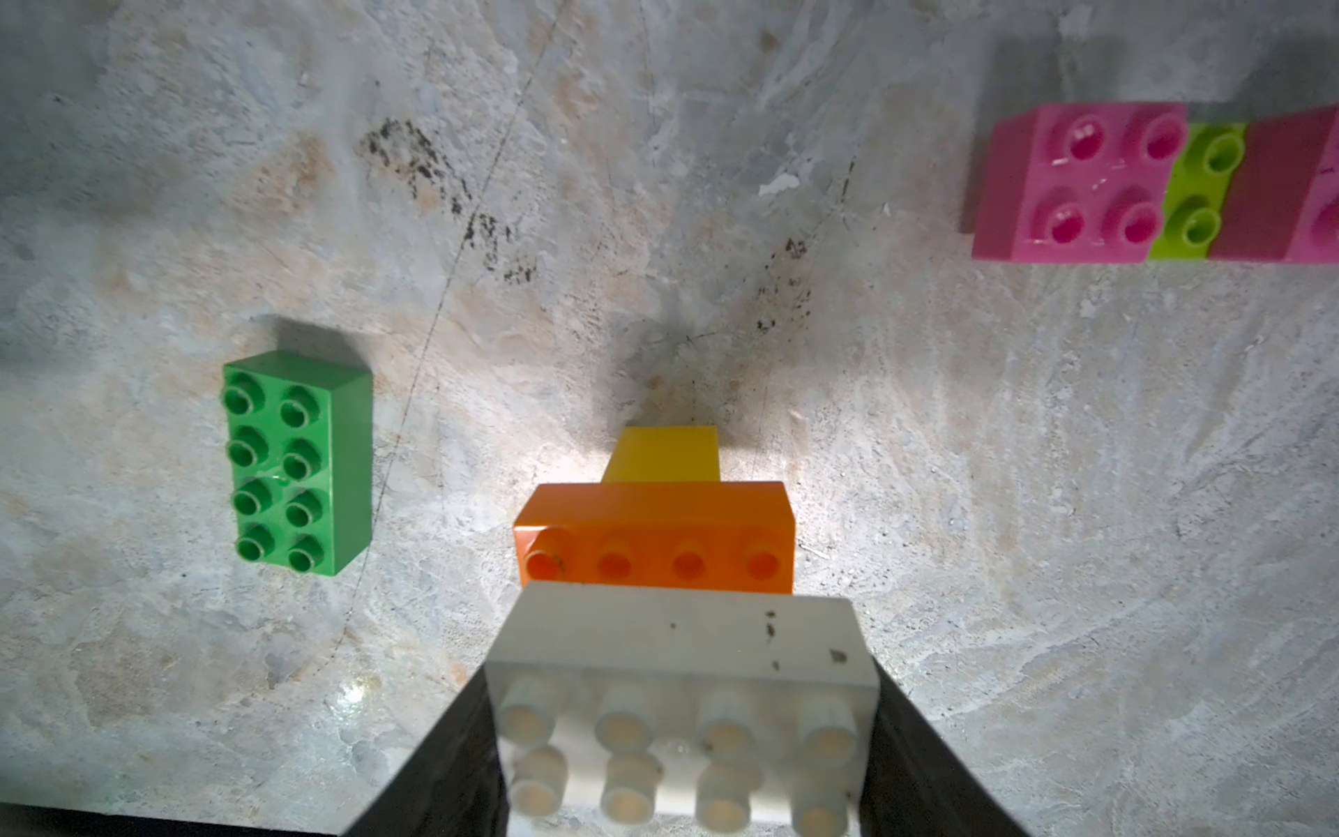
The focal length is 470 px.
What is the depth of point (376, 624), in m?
0.189
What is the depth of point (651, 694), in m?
0.074
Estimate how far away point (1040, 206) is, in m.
0.110
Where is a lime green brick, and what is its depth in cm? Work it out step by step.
Position in the image: (295, 402)
Edges: (295, 570), (296, 355)
Size in the image = √((296 - 295)² + (570 - 355)²) = 215 px
Real size ≈ 6.5 cm
Depth = focal length · real size / size in the image = 470 · 6.5 / 215 = 14.2 cm
